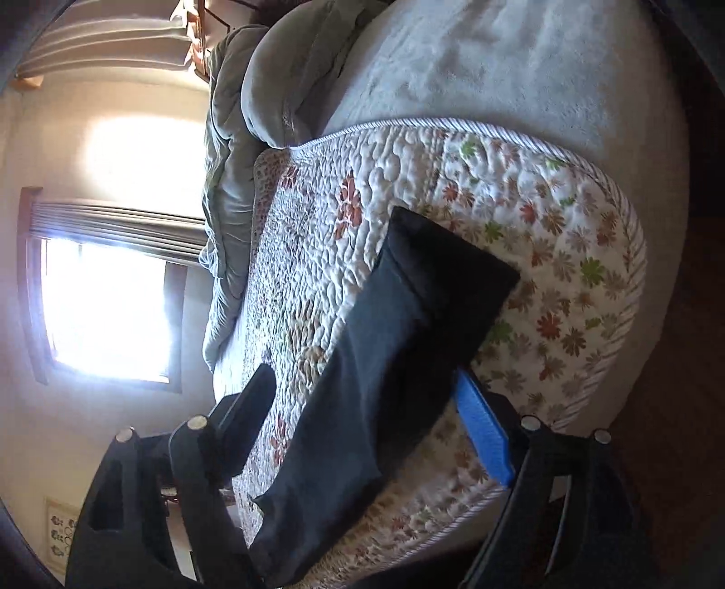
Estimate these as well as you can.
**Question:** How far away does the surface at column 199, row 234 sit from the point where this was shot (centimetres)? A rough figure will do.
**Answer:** 169

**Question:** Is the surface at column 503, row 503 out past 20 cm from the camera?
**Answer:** Nope

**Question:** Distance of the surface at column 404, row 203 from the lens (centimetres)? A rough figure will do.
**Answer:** 18

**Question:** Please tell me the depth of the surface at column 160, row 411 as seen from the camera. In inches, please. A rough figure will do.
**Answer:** 84

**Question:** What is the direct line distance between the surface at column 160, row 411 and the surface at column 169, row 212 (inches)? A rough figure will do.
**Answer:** 80

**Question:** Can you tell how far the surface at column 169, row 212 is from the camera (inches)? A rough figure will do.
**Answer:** 61

